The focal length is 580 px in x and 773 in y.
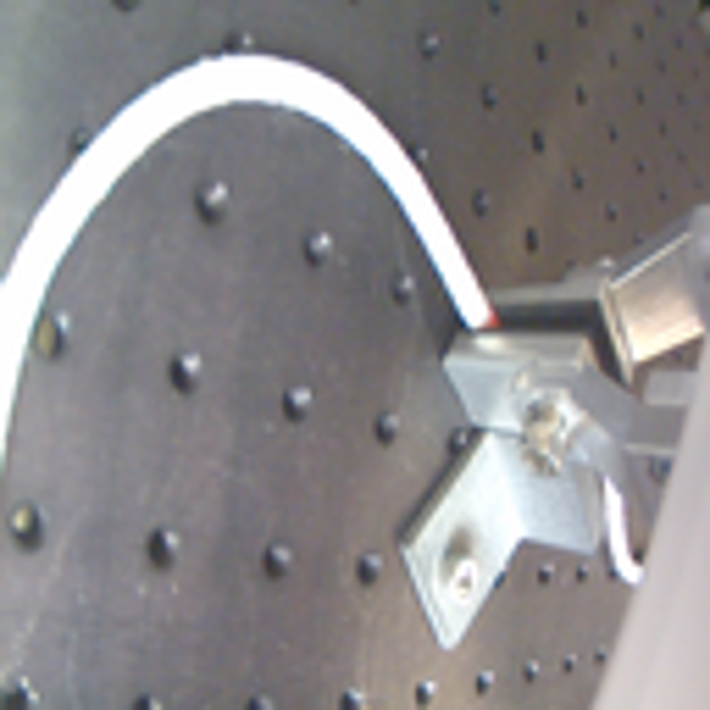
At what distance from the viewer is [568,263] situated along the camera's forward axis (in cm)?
18.1

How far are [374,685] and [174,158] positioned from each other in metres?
0.099

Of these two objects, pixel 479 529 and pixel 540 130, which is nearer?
pixel 479 529

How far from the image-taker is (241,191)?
11.0 centimetres

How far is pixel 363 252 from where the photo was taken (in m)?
0.129

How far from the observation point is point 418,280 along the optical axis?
0.456 ft

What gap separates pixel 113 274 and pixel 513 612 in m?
0.132

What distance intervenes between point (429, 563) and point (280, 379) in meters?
0.052

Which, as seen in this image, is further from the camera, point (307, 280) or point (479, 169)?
point (479, 169)

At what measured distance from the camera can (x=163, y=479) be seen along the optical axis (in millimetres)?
100

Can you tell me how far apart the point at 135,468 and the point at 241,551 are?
25 mm

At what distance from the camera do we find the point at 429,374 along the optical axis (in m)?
0.141

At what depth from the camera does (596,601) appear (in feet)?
0.643

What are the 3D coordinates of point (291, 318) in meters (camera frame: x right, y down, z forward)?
(-0.012, -0.005, 0.117)

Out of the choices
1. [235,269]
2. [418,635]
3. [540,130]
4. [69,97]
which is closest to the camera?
[69,97]

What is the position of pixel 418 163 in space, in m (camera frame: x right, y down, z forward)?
(0.017, -0.035, 0.140)

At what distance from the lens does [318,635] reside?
0.396ft

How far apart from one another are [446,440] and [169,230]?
0.260 feet

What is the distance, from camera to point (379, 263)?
131 millimetres

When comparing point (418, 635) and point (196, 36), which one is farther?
point (418, 635)

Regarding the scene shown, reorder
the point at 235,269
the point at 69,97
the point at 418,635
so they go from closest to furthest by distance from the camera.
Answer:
1. the point at 69,97
2. the point at 235,269
3. the point at 418,635

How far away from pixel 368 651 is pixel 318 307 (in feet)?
0.200

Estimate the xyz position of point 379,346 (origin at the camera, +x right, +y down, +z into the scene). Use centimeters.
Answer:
(0.7, -0.1, 13.1)
